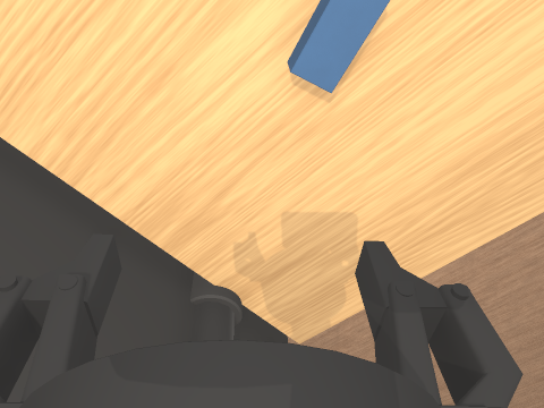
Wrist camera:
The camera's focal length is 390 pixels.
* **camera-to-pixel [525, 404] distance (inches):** 85
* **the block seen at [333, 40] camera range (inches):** 14
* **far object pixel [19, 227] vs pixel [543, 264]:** pixel [543, 264]
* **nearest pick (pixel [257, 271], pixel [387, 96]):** pixel [387, 96]
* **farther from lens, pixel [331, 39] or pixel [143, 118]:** pixel [143, 118]
